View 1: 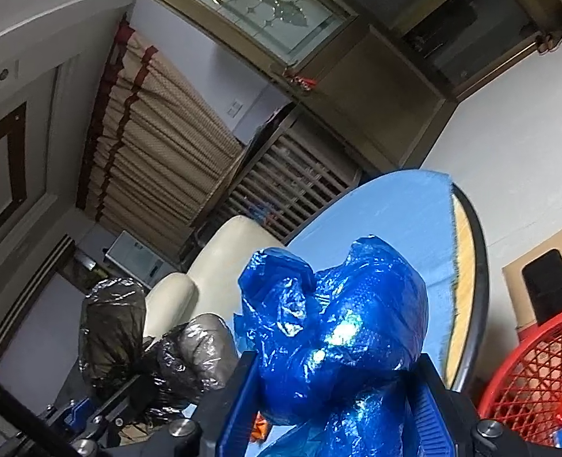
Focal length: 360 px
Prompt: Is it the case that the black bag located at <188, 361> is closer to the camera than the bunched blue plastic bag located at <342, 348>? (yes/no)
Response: No

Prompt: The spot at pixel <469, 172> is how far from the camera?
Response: 166.7 centimeters

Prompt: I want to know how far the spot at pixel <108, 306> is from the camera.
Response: 18.4 centimeters

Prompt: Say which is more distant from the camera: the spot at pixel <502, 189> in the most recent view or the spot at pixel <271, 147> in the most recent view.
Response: The spot at pixel <271, 147> in the most recent view

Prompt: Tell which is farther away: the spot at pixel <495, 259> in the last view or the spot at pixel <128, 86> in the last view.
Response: The spot at pixel <128, 86> in the last view

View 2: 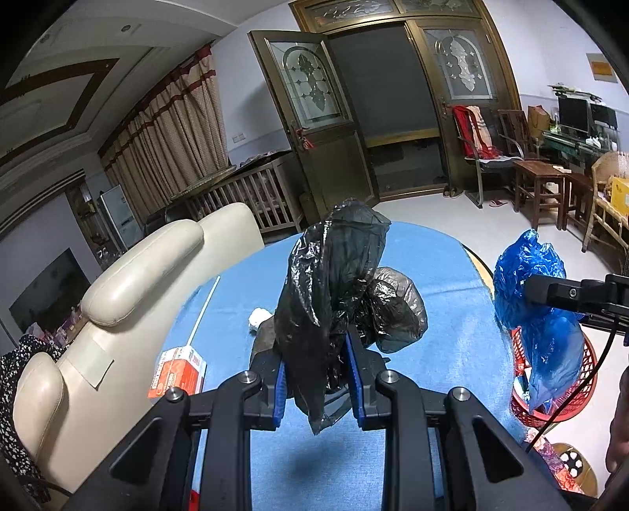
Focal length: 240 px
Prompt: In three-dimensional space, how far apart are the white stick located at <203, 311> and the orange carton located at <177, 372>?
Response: 31.7 centimeters

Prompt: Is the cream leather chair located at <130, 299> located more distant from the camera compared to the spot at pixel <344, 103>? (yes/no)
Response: No

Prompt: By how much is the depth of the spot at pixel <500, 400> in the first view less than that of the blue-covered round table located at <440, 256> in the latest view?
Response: 31.3 centimeters

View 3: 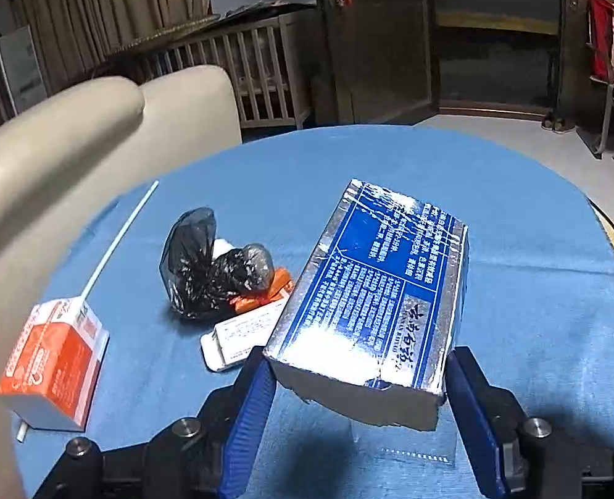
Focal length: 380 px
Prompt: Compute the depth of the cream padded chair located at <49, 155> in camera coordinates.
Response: 55.1 centimeters

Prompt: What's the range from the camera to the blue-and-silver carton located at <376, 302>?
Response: 11.6 centimeters

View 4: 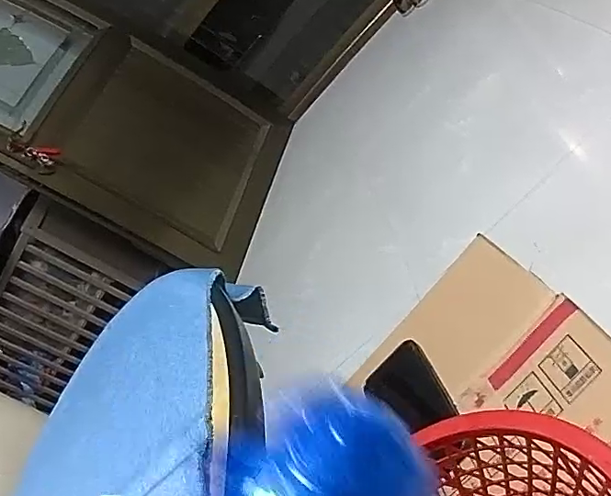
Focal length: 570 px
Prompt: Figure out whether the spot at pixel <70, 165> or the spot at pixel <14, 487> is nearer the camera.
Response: The spot at pixel <14, 487>

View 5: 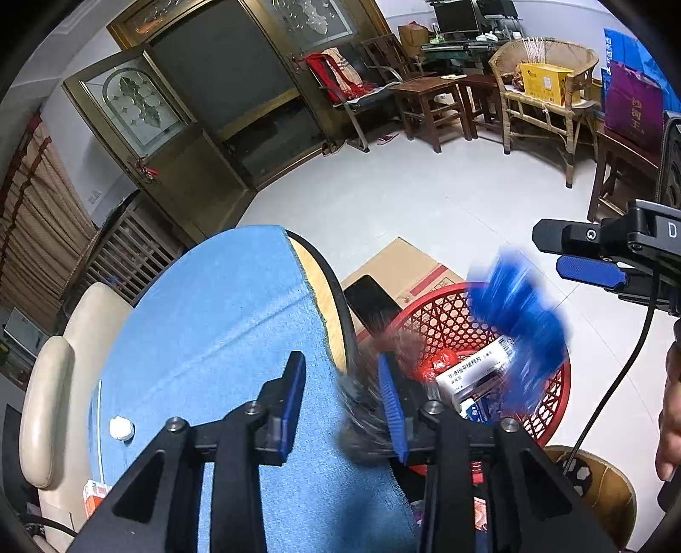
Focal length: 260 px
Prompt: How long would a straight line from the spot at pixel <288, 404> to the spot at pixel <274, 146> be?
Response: 291.9 centimeters

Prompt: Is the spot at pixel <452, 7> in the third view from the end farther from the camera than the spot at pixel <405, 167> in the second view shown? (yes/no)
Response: No

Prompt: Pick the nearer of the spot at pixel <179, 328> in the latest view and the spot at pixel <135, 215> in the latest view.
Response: The spot at pixel <179, 328> in the latest view

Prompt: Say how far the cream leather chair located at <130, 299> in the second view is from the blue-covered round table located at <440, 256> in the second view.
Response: 86.9 centimeters

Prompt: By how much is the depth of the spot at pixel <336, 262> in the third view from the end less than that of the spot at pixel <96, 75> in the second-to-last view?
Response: 208.8 centimeters

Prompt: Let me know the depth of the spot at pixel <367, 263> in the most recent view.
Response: 58.2 centimeters

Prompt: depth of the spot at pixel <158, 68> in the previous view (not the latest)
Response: 242.6 centimeters

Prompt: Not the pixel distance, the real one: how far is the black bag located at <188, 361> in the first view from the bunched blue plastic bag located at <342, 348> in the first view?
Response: 12.3 centimeters

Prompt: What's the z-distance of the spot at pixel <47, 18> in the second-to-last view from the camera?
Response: 216.0 centimeters

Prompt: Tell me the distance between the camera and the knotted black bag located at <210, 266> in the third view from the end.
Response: 39.9 centimeters

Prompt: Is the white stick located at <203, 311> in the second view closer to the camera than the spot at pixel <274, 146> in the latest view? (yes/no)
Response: Yes

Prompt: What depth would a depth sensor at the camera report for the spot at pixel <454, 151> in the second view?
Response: 213.1 centimeters

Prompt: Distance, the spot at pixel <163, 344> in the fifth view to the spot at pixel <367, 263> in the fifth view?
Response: 50.7 centimeters

